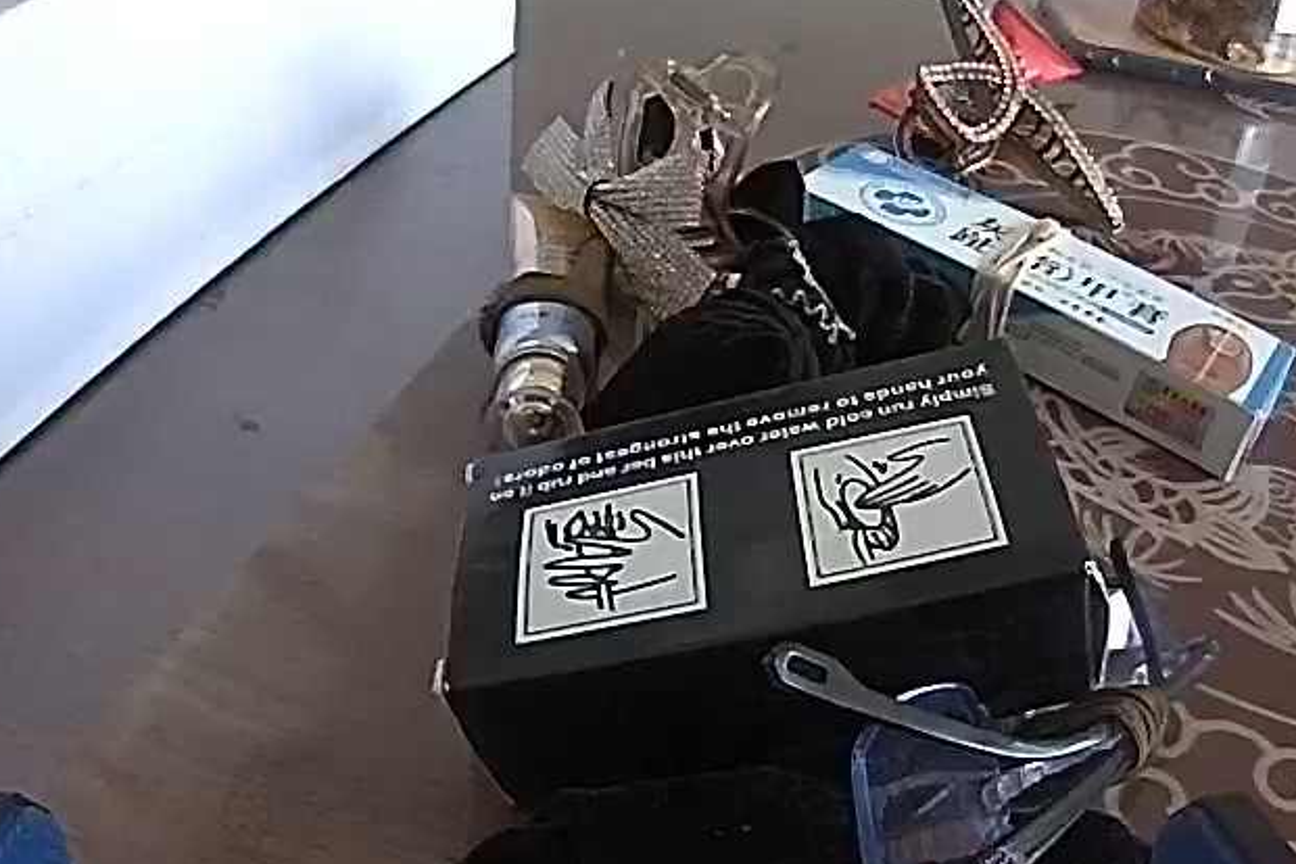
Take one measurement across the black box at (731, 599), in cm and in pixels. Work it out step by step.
Real span ≈ 10.0 cm
Edge pixels: (440, 668), (1076, 519)
Span in pixels = √((1076 - 440)² + (668 - 519)²) = 653 px
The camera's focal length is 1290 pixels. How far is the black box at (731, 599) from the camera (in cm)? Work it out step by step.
Distance = focal length × real span / span in pixels = 1290 × 10.0 / 653 = 19.8 cm
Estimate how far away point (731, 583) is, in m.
0.19
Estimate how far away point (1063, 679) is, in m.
0.18
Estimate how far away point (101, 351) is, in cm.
29.6
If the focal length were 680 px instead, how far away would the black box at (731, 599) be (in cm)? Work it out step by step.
Distance = focal length × real span / span in pixels = 680 × 10.0 / 653 = 10.4 cm
